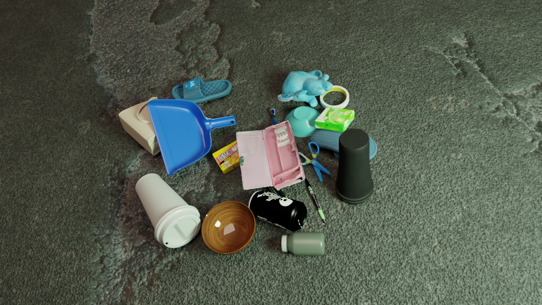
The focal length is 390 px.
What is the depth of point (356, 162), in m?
0.97
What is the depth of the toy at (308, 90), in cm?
125.2
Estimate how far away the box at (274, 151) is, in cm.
113.8
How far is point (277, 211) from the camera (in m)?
1.01
